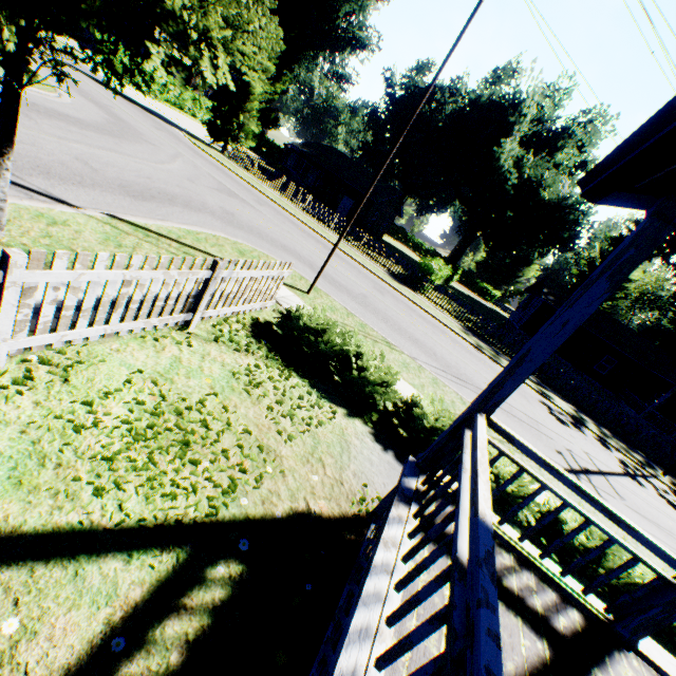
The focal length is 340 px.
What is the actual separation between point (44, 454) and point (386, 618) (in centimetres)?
308

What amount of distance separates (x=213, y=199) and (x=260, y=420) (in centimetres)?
1151

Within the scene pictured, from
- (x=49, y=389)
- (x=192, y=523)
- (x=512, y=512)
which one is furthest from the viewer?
(x=512, y=512)

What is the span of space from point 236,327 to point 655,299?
82171mm

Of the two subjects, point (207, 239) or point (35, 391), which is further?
point (207, 239)

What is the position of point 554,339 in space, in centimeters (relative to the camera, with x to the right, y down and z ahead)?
(205, 2, 321)

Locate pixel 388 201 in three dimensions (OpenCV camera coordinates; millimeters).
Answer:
(5529, -15075, 37250)

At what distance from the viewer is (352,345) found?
21.2 feet

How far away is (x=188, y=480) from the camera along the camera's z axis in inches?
137

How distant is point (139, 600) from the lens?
252cm

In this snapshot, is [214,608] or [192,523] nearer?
[214,608]

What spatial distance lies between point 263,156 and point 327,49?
64.1 ft

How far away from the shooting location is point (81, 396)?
3580 millimetres

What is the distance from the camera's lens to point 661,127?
200 cm

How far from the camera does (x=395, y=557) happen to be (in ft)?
8.96

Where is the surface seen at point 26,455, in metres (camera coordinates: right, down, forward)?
(-2.64, 1.00, 2.87)

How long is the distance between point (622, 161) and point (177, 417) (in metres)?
4.88

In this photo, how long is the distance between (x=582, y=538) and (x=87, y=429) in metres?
7.22

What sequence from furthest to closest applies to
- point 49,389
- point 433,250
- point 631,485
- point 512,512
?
point 433,250 > point 631,485 > point 512,512 > point 49,389

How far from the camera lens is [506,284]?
64.9 m

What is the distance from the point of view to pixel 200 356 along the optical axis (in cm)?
516

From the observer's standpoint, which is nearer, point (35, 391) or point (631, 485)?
point (35, 391)

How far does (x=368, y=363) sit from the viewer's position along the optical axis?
251 inches
